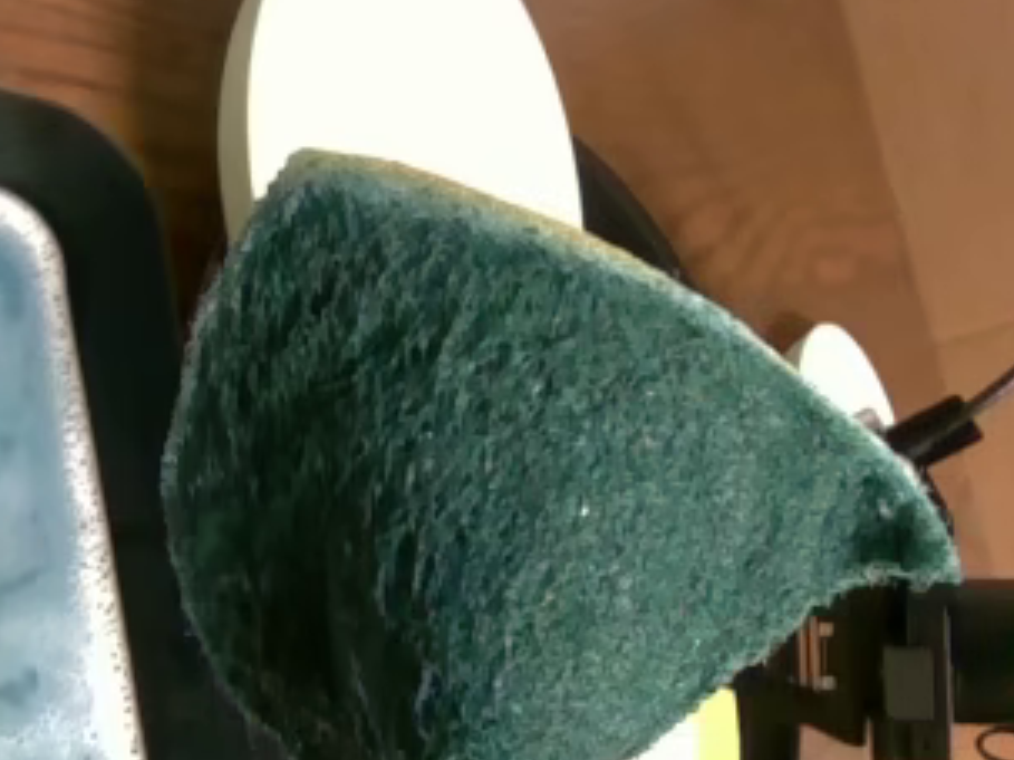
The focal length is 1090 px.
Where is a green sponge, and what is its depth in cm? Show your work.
Location: (527, 500)
Opposite edges: (289, 170), (669, 725)
Apparent size = √((669 − 289)² + (725 − 170)²) = 673 px
True size ≈ 5.5 cm
Depth = focal length × true size / apparent size = 1090 × 5.5 / 673 = 8.9 cm
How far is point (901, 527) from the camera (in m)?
0.095
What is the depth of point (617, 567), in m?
0.088
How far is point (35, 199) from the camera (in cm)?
25.4
